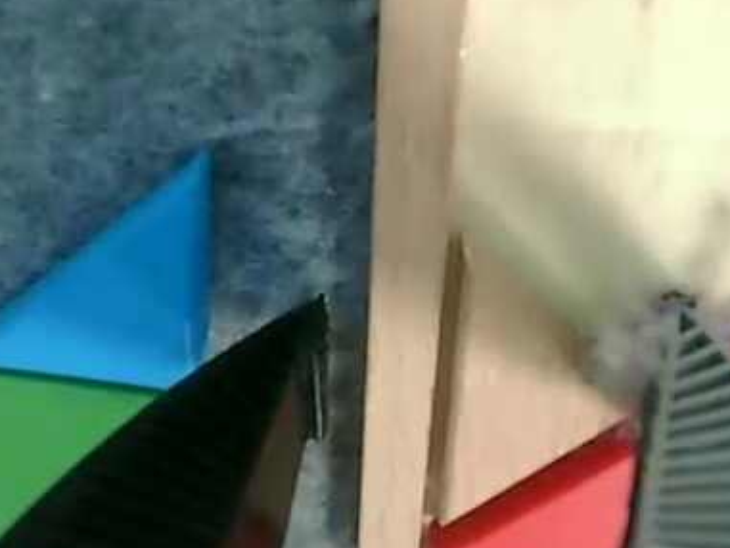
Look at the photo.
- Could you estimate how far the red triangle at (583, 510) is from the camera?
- 13.2 centimetres
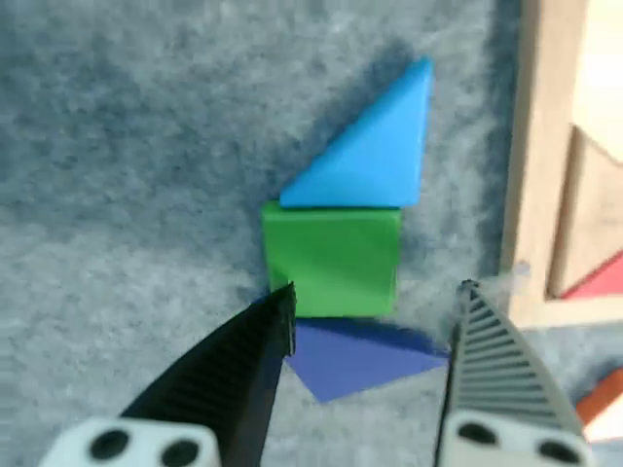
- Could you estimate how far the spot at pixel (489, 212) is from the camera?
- 11.9 centimetres
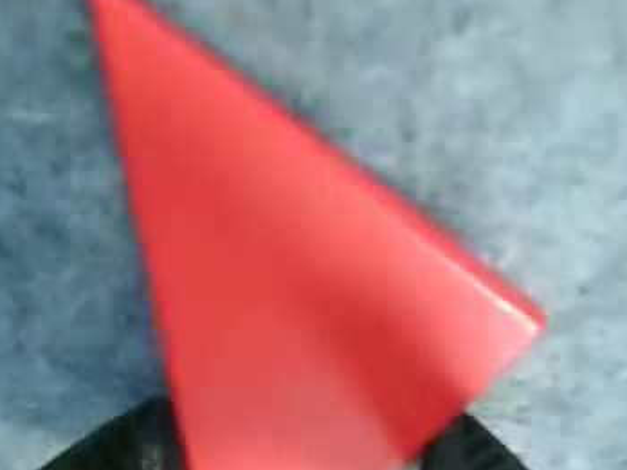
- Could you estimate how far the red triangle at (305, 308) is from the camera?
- 10.0 centimetres
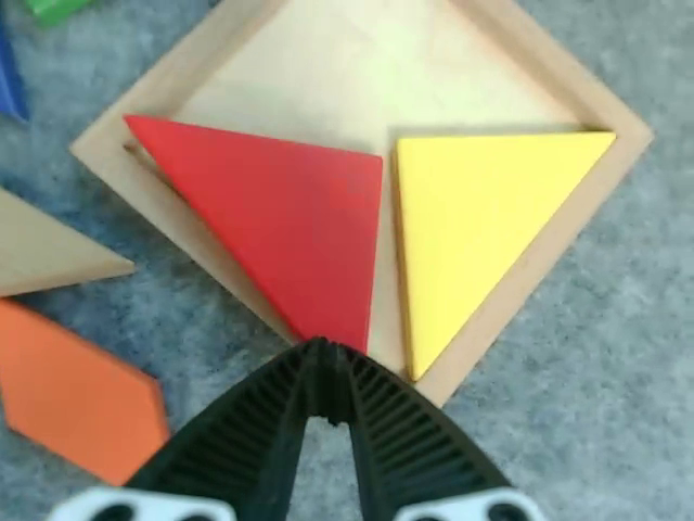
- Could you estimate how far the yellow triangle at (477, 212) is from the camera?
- 13.9 centimetres
